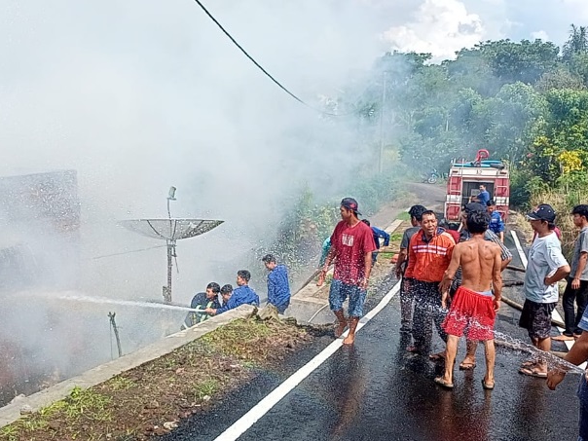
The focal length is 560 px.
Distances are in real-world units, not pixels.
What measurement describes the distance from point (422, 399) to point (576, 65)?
50143 mm

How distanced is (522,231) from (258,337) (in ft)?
40.6

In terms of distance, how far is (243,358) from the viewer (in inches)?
216

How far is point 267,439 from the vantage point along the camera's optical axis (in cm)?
403

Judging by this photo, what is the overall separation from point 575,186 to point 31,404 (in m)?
14.4

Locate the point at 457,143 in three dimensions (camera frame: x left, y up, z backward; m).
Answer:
(-9.67, 4.57, -33.39)

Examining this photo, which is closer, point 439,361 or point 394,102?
point 439,361

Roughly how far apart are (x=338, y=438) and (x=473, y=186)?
574 inches

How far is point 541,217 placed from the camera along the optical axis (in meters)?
5.67

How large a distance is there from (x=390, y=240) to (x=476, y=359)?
889 centimetres

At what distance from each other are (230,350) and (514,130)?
25.1 metres

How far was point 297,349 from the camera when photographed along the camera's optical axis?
592 centimetres

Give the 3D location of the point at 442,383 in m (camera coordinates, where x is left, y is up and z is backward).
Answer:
(-1.34, -1.48, -5.09)

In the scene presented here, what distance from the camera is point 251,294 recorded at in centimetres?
758

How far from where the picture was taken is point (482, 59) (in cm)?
5806

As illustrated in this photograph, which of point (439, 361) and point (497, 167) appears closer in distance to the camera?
point (439, 361)

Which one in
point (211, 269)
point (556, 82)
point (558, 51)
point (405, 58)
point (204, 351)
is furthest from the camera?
point (558, 51)

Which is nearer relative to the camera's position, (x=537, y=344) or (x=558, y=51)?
(x=537, y=344)

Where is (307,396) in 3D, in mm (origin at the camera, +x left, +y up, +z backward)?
(-111, -1512, -4769)

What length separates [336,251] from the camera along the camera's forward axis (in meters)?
6.42

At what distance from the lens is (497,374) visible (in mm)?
5474

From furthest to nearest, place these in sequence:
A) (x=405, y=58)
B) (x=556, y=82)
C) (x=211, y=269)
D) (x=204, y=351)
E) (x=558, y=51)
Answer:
(x=558, y=51)
(x=556, y=82)
(x=405, y=58)
(x=211, y=269)
(x=204, y=351)

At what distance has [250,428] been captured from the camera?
415 centimetres
